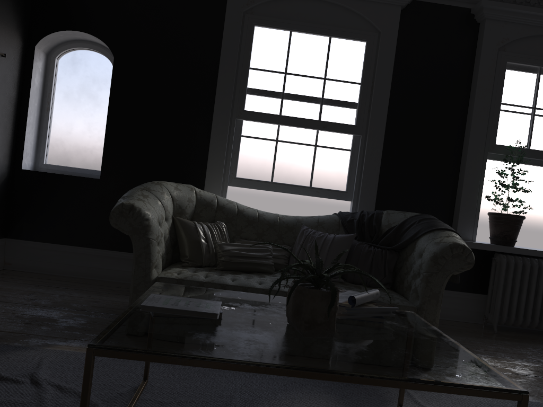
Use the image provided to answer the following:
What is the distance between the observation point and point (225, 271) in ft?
12.7

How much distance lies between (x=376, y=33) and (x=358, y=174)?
1.52m

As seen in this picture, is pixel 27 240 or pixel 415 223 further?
pixel 27 240

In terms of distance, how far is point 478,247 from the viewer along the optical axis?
4.98 meters

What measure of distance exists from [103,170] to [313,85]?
8.00ft

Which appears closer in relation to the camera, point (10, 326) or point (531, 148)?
point (10, 326)

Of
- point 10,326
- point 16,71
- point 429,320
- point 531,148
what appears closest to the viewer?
point 10,326

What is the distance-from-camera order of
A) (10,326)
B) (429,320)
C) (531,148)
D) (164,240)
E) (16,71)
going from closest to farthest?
1. (10,326)
2. (429,320)
3. (164,240)
4. (16,71)
5. (531,148)

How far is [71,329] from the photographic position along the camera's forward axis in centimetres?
333

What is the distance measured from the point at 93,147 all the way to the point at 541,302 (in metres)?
5.18

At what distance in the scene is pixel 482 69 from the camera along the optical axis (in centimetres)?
508

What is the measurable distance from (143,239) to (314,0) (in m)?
3.23

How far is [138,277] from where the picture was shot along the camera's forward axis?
11.4 feet

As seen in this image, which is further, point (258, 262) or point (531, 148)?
point (531, 148)

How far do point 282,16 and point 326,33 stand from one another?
51 cm

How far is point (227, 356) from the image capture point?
5.01 feet

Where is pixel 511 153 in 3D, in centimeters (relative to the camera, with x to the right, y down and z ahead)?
(257, -64, 503)

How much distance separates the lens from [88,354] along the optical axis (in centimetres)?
148

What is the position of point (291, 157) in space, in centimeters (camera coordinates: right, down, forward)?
(22, -61, 512)

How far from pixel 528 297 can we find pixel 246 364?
14.7 ft

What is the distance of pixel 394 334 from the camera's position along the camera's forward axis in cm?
208

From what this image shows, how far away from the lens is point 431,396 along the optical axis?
291 cm

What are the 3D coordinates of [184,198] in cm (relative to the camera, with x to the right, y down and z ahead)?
(-78, -13, 424)
